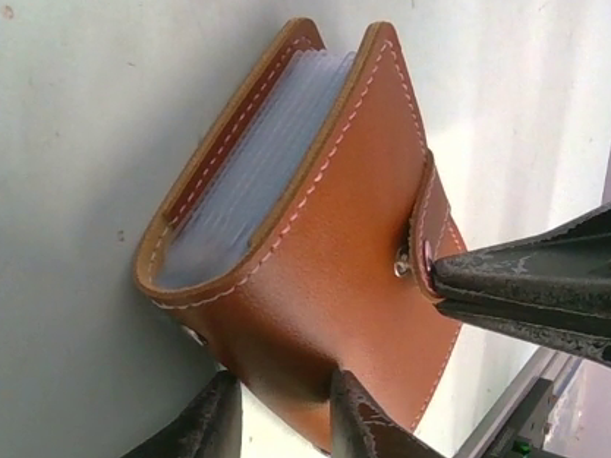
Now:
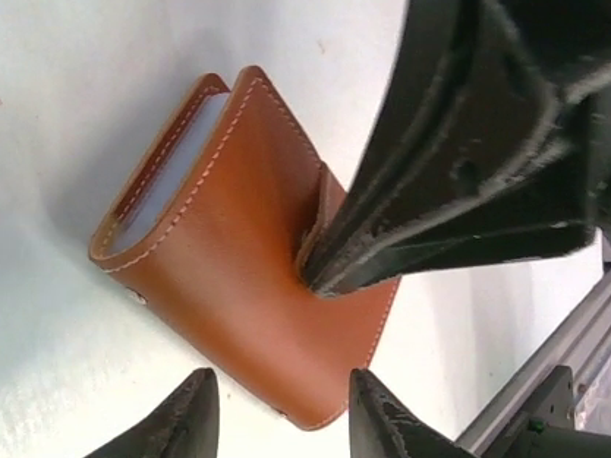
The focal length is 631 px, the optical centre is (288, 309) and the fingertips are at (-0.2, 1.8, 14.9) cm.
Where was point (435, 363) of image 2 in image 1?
[449, 381]
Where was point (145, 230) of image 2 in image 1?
[226, 252]
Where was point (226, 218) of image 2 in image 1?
[328, 238]
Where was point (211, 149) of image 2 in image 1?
[328, 144]
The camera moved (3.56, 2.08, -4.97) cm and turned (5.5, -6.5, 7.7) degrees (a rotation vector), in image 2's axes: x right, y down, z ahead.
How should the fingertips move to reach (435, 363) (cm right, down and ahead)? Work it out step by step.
Same point in image 1: (449, 381)
Lens distortion: small
Corrected for the turn = (449, 381) rotated by (-5.5, 6.5, -7.7) degrees = (544, 418)
Shift in x = 544 - 435 = 109 px
Pixels from centre = 544 - 288 = 256 px
Depth = (focal length * move right - pixels from centre * move ahead) / shift = (631 * 3.56 - 256 * (-4.97)) / 109 = (2246.36 - (-1272.32)) / 109 = 3518.68 / 109 = 32.3 cm
Right of the camera = (x - centre x) * depth / focal length = (435 - 288) * 32.3 / 631 = 7.5 cm
Down from the camera = (y - centre y) * depth / focal length = (363 - 309) * 32.3 / 631 = 2.8 cm
From the fingertips = (right, down, depth) - fingertips = (7.5, 2.8, 32.3) - (-0.2, 1.8, 14.9) = (7.7, 1.0, 17.4) cm
Is that point where the fingertips would close? no
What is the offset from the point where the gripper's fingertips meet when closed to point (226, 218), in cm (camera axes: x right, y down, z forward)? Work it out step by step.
Same point in image 1: (328, 238)
Lens distortion: small
Corrected for the turn = (328, 238) rotated by (-5.5, 6.5, -7.7) degrees = (394, 289)
Shift in x = 394 - 226 = 168 px
Pixels from centre = 394 - 288 = 106 px
Depth = (focal length * move right - pixels from centre * move ahead) / shift = (631 * 3.56 - 106 * (-4.97)) / 168 = (2246.36 - (-526.82)) / 168 = 2773.18 / 168 = 16.5 cm
Right of the camera = (x - centre x) * depth / focal length = (226 - 288) * 16.5 / 631 = -1.6 cm
Down from the camera = (y - centre y) * depth / focal length = (218 - 309) * 16.5 / 631 = -2.4 cm
From the fingertips = (right, down, depth) - fingertips = (-1.6, -2.4, 16.5) - (-0.2, 1.8, 14.9) = (-1.4, -4.2, 1.6) cm
Is that point where the fingertips would close? no
